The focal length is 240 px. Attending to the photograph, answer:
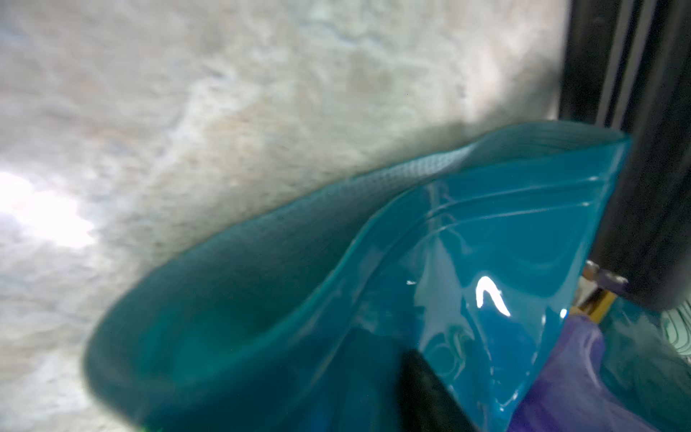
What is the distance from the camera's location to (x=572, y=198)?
80mm

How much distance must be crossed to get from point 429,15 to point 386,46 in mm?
15

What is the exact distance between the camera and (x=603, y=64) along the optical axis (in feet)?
0.28

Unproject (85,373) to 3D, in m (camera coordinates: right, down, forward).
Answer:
(-0.065, 0.036, 0.061)

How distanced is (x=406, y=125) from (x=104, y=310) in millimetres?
91

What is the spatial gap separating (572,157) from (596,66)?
42 millimetres

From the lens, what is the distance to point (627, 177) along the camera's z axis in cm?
10.1

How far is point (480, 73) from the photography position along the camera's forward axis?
0.257ft

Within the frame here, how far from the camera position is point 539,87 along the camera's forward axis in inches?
3.70

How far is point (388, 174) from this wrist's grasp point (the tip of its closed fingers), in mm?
68

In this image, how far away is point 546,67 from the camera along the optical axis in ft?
0.30

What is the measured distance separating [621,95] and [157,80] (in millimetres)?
142

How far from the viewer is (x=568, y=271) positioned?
0.303 ft

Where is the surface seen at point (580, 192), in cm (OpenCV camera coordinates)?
(7.9, -0.9, 8.0)

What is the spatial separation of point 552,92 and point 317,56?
0.337 feet

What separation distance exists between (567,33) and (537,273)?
83 millimetres

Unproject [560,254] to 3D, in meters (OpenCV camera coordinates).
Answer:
(0.081, 0.012, 0.089)

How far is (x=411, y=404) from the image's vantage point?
60 mm

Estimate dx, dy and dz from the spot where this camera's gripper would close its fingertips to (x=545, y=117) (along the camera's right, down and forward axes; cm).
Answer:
(8.8, -9.2, 0.9)

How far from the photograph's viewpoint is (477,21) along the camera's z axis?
70 mm

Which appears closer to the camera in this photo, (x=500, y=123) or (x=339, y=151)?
(x=339, y=151)

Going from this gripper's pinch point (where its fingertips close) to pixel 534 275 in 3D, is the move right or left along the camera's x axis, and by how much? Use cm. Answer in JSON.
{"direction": "right", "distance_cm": 7.3}

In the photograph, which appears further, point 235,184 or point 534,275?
point 534,275

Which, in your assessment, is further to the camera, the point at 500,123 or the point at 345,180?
the point at 500,123
